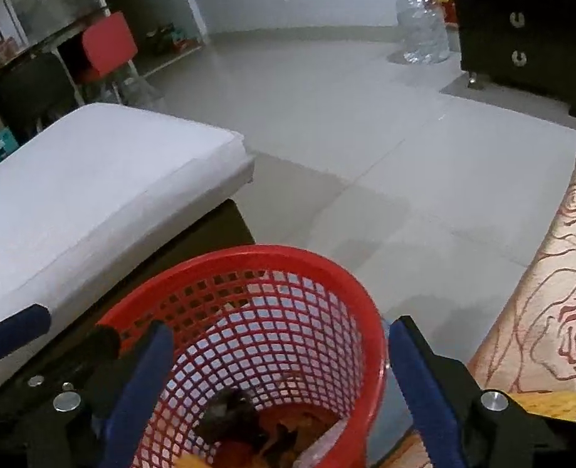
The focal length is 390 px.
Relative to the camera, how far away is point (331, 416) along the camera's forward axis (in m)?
0.32

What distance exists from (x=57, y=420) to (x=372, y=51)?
6.923 feet

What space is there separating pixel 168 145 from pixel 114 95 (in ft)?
7.33

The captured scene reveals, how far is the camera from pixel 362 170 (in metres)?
1.12

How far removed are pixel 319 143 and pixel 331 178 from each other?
22.0 centimetres

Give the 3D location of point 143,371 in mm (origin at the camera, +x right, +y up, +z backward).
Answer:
(-37, -35, -90)

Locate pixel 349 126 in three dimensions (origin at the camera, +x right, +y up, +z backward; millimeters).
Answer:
(220, 383, -1333)

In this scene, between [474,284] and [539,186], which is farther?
[539,186]

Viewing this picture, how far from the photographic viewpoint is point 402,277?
31.30 inches

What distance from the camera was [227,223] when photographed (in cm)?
59.8

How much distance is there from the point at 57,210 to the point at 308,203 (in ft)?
2.28

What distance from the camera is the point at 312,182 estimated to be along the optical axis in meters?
1.14

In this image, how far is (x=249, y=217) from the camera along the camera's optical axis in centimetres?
109.8

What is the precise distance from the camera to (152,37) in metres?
3.72

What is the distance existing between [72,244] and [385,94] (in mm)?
1340

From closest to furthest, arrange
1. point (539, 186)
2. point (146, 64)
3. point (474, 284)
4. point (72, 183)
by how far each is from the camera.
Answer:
point (72, 183) → point (474, 284) → point (539, 186) → point (146, 64)

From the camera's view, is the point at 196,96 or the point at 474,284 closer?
the point at 474,284

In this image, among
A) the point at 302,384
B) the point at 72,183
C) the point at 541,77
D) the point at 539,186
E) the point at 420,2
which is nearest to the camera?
the point at 302,384

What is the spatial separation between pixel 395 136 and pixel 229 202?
0.80 m

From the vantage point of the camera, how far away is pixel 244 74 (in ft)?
7.10

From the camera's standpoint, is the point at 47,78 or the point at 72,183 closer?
the point at 72,183

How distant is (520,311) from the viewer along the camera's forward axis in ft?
0.77

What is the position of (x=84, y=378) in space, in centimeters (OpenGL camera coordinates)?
(-8.0, -5.8, -13.0)
